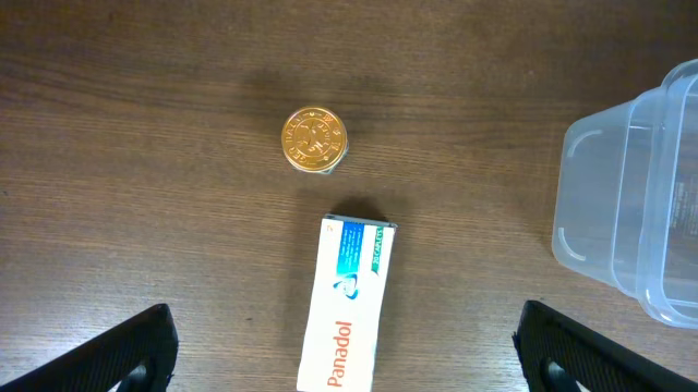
If I'm looking through this camera, how far away is the point at column 4, row 206 in cm? Round it. Answer in JSON.

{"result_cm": 26}

So how far away from us is the point at column 237, row 313 in this picture in cm? Round it. Answer in JSON.

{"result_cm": 26}

From this vantage point, how far off is the point at column 97, row 210 in cm? Round it. Answer in JSON.

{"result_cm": 26}

Can you tell if the point at column 264, row 272 is closer to the camera than the point at column 573, row 366? Answer in JSON.

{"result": false}

Depth reading at the point at column 70, row 175 in cm? Round it. Answer in JSON.

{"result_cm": 26}

